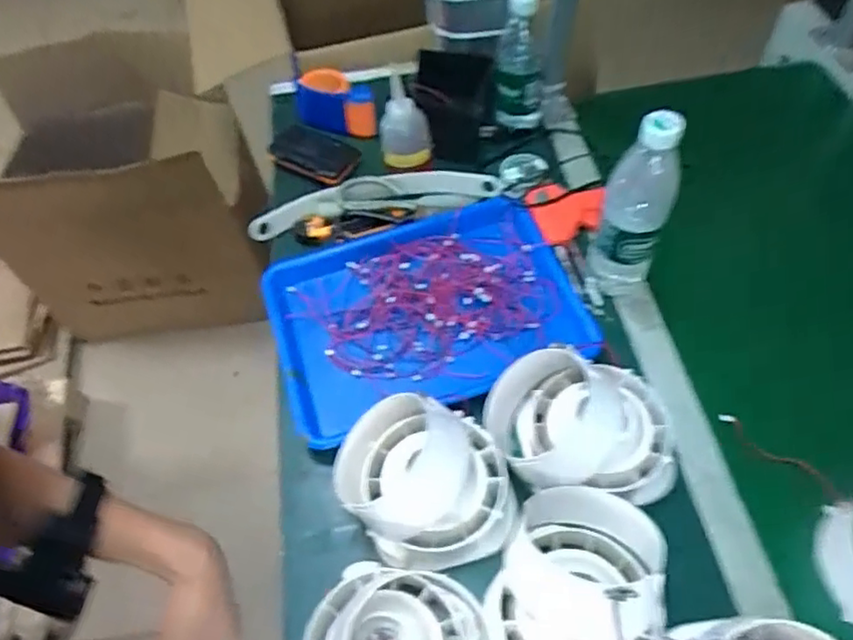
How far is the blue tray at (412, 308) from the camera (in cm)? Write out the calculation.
Endpoints: (278, 362), (561, 265)
Physical span ≈ 34.5 cm
Span in pixels = sqrt((561 - 278)^2 + (362 - 265)^2) = 299 px
Focal length ≈ 630 px
Depth = focal length * physical span / span in pixels = 630 * 34.5 / 299 = 72.7 cm
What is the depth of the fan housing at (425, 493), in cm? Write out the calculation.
Endpoints: (332, 481), (511, 481)
Physical span ≈ 16.6 cm
Span in pixels = 511 - 332 = 179 px
Depth = focal length * physical span / span in pixels = 630 * 16.6 / 179 = 58.4 cm
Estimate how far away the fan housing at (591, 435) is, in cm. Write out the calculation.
Endpoints: (483, 424), (669, 424)
Physical span ≈ 17.7 cm
Span in pixels = 669 - 483 = 186 px
Depth = focal length * physical span / span in pixels = 630 * 17.7 / 186 = 60.0 cm
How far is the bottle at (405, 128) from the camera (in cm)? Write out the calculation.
Endpoints: (395, 72), (409, 170)
Physical span ≈ 12.6 cm
Span in pixels = sqrt((409 - 395)^2 + (170 - 72)^2) = 99 px
Depth = focal length * physical span / span in pixels = 630 * 12.6 / 99 = 80.2 cm
